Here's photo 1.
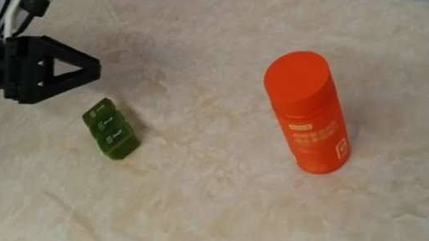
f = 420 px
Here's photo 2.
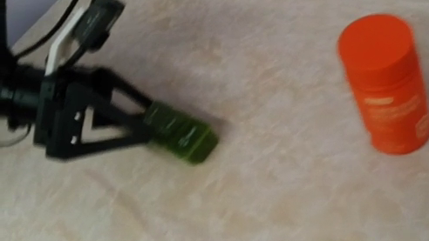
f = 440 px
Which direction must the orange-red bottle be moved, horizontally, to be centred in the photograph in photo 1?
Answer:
left
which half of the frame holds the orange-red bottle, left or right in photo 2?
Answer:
right
